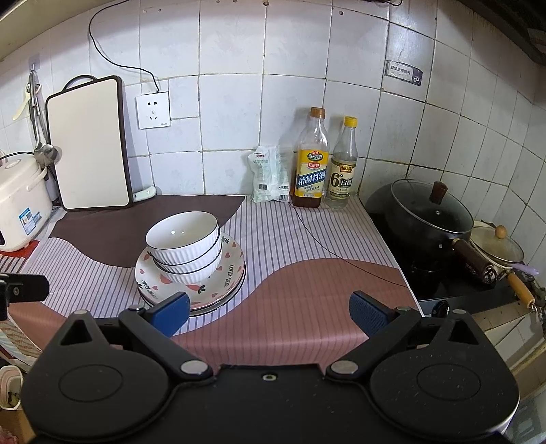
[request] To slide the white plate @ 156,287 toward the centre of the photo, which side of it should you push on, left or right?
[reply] left
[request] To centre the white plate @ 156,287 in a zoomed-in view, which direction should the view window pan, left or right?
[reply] left
